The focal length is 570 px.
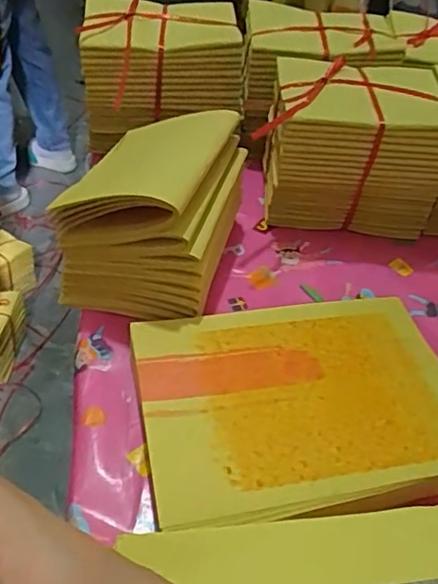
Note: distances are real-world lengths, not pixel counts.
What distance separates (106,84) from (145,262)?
0.782 feet

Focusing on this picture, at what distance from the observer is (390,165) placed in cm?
52.6

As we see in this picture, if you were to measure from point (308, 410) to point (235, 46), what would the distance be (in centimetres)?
36.0

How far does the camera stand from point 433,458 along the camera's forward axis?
1.254ft

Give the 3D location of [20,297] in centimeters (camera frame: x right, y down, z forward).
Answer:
(-46.7, 1.3, 136.3)

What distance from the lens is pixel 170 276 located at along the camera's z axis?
0.445 metres

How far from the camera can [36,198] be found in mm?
1772

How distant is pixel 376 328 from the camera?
460 millimetres

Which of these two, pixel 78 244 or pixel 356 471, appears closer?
pixel 356 471

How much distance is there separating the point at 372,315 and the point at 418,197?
0.152 meters

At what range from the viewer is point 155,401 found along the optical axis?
15.45 inches

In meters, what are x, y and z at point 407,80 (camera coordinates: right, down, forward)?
(0.171, -0.193, 0.515)

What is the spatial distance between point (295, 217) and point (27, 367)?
3.173 ft

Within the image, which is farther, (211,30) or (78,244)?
(211,30)

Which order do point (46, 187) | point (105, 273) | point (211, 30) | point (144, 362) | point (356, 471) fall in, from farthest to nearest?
1. point (46, 187)
2. point (211, 30)
3. point (105, 273)
4. point (144, 362)
5. point (356, 471)

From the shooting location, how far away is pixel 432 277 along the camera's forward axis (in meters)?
0.551

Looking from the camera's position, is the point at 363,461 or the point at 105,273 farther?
the point at 105,273

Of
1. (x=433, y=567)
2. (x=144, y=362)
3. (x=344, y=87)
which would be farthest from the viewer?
(x=344, y=87)

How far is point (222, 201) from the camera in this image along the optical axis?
1.597 feet

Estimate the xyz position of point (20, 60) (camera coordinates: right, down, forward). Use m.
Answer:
(-0.587, -0.686, 1.705)

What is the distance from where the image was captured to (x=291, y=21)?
2.003 ft

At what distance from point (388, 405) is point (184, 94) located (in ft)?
1.236

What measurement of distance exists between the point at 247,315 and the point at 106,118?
28.9 centimetres
